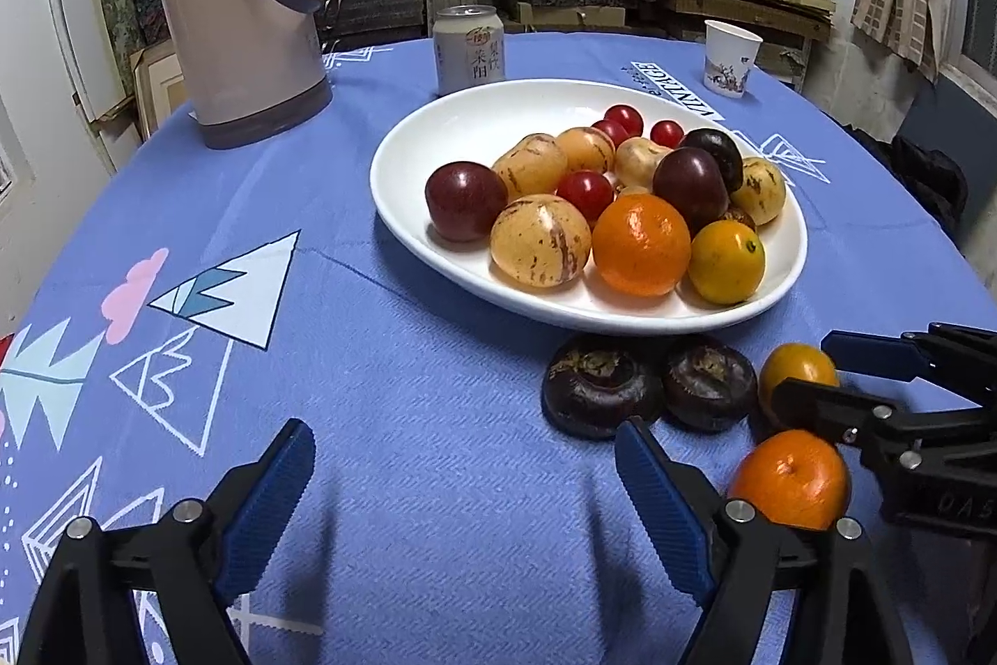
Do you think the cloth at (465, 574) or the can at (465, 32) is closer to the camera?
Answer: The cloth.
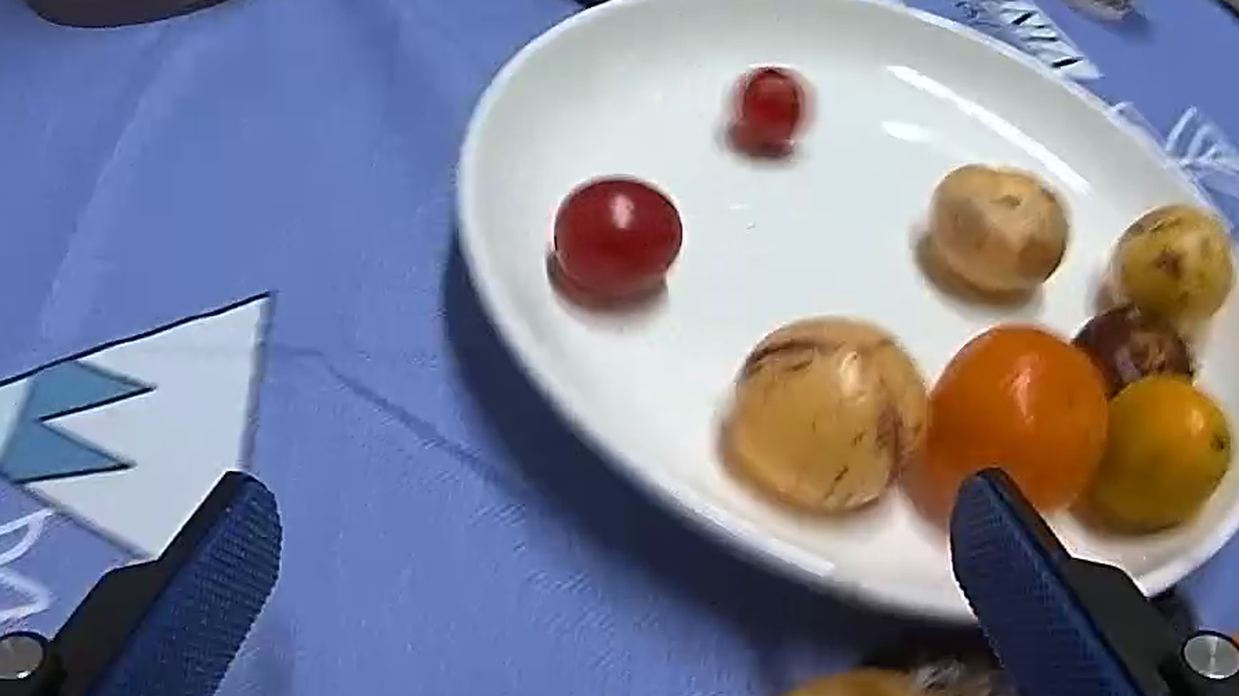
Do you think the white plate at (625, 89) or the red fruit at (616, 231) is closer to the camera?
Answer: The red fruit.
